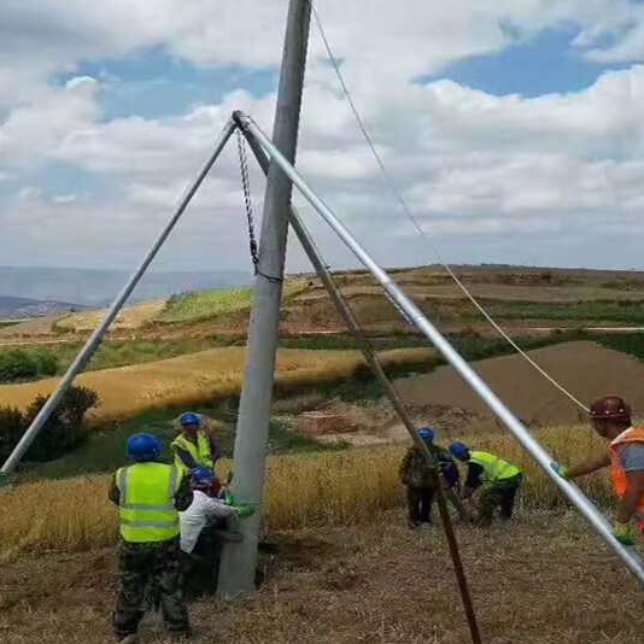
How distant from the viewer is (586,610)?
25.6 feet

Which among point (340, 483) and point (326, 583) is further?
point (340, 483)

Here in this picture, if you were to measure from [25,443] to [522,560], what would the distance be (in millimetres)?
5156

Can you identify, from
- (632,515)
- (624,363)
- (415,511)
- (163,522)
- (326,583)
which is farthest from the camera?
(624,363)

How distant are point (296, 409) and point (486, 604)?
34.0 metres

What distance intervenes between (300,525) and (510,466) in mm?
2751

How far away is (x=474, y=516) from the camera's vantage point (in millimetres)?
11859

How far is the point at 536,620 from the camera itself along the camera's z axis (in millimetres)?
7589

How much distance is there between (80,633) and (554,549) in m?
4.98

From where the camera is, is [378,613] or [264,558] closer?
[378,613]

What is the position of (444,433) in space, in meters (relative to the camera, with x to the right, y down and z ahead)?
(4.27, 3.89, 33.03)

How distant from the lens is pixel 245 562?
9020 mm

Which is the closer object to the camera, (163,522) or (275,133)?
(163,522)

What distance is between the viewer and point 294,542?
34.6 feet

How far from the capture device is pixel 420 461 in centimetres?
1154

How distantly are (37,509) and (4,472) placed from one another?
3068 mm

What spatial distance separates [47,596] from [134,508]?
6.85 feet

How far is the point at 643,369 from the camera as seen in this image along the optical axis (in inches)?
1618

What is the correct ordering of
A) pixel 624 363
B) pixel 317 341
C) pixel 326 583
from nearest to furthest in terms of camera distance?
pixel 326 583, pixel 624 363, pixel 317 341

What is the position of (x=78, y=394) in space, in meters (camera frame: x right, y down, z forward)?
(-11.28, 3.38, 43.00)

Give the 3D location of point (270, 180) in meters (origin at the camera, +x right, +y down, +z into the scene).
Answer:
(-0.51, -1.40, 9.11)

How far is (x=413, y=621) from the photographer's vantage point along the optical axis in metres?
7.68

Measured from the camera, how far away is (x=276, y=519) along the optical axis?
39.1 ft
